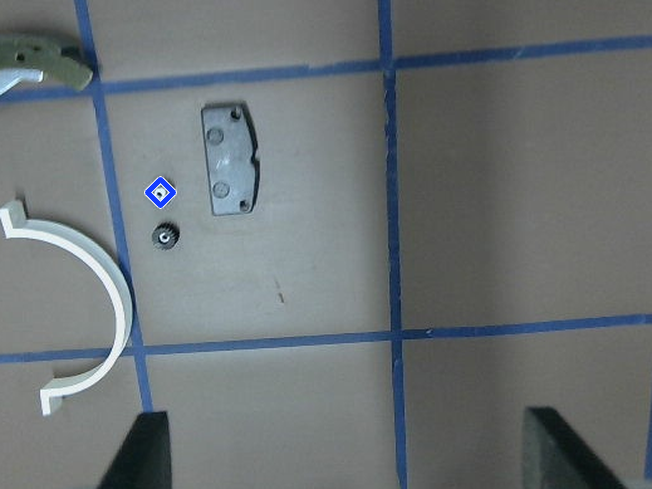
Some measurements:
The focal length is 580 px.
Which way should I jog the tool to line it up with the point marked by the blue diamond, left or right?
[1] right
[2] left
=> 2
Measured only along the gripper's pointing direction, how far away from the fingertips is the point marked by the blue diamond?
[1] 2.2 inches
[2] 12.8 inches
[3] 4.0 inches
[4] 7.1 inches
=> 2
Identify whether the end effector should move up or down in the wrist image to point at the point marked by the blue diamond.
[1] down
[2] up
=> 2
